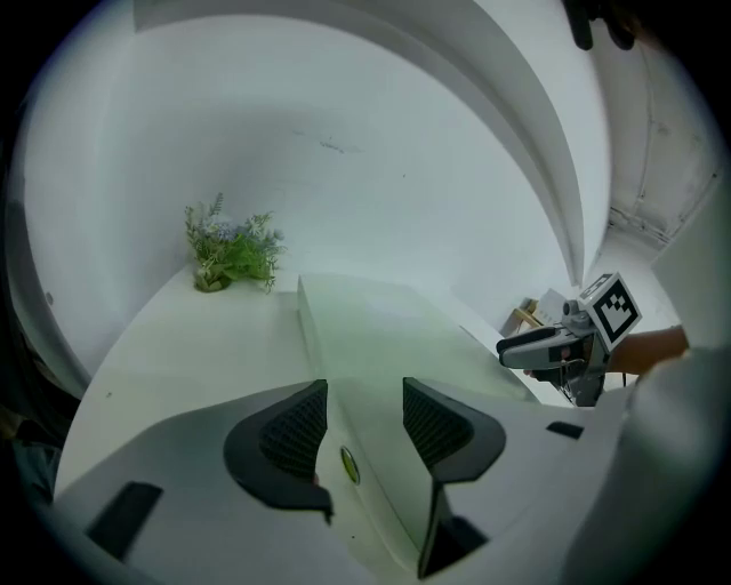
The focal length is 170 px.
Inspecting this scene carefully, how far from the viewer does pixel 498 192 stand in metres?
0.461

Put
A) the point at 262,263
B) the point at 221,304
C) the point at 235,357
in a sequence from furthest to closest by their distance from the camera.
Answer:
the point at 262,263, the point at 221,304, the point at 235,357

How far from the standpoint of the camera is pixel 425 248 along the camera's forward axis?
48.1 centimetres

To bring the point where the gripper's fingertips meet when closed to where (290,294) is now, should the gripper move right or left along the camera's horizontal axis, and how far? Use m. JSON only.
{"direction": "left", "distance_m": 0.151}

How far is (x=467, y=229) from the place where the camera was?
0.498m

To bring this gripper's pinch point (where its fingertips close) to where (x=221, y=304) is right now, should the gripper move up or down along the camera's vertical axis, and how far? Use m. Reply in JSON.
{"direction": "up", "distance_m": 0.036}

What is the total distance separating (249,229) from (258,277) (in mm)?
94

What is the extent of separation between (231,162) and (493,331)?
76.5 centimetres

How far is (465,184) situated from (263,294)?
0.584 meters

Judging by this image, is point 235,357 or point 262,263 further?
point 262,263

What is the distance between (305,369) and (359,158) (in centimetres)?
39.6

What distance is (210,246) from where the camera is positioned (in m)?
0.205

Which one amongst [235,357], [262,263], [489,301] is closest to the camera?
[235,357]

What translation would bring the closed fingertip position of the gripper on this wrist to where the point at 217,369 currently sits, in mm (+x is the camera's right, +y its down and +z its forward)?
(-171, 31, 36)

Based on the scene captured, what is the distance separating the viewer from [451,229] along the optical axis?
1.563ft

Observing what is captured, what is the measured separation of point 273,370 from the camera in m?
0.178

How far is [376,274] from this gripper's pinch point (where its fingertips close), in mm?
376

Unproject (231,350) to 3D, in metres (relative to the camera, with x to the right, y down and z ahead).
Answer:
(-0.163, 0.069, 0.172)

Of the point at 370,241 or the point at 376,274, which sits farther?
the point at 376,274

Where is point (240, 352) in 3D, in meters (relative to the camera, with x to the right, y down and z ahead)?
(-0.152, 0.072, 0.176)

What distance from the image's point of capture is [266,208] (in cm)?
29.4

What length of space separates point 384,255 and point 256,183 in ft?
1.096

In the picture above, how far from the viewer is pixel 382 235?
41.5cm

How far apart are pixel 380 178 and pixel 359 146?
0.083 m

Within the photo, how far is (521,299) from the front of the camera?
1006 millimetres

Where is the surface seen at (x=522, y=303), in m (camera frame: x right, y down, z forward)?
(1.189, 0.075, 1.041)

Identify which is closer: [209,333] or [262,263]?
[209,333]
